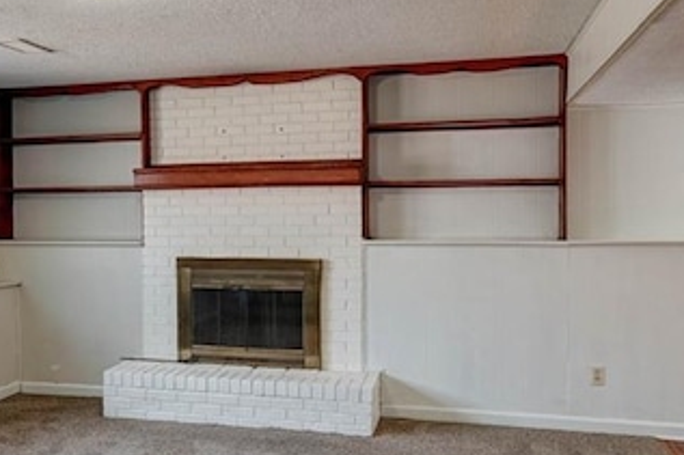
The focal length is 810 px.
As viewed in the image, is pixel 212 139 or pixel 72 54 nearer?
pixel 72 54

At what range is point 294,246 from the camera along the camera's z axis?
5552 millimetres

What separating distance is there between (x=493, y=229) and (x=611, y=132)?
36.0 inches

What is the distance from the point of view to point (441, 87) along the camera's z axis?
5533mm

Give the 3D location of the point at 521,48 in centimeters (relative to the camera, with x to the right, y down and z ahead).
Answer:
(101, -103, 503)

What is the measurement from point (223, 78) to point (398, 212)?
150cm

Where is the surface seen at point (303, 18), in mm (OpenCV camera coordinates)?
(-205, -1029, 4120)

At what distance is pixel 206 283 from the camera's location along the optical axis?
18.4 feet

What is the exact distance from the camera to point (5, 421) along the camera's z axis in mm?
4916

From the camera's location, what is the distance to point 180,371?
17.2ft

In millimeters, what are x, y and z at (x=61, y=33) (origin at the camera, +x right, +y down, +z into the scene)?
(-1489, -1034, 4227)

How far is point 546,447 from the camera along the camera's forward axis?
4.75 meters

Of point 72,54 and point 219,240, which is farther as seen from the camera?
point 219,240

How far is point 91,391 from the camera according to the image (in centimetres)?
577

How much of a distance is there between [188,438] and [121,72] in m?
2.46

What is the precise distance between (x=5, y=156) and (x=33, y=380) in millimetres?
1729

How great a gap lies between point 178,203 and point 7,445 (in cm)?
207

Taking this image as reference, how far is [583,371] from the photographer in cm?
519

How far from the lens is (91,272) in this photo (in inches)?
228

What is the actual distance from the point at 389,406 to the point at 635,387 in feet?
4.80
